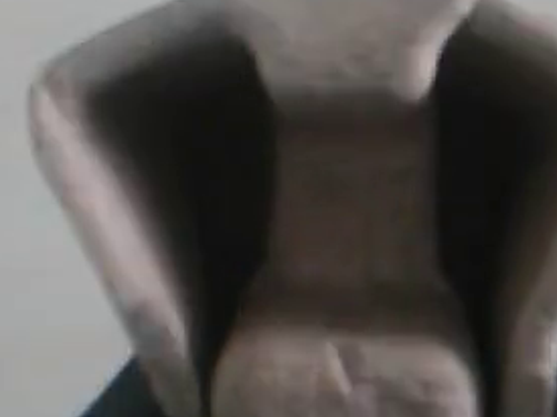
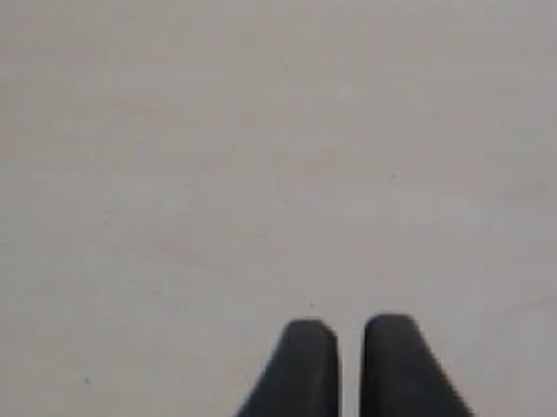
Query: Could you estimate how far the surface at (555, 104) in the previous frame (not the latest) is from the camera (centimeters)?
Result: approximately 9 cm
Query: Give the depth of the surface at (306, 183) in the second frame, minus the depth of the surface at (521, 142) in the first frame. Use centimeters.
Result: 30 cm
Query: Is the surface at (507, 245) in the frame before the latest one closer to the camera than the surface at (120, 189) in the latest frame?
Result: yes
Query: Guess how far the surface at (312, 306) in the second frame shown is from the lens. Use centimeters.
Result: approximately 35 cm
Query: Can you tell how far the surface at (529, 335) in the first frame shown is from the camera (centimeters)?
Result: approximately 10 cm
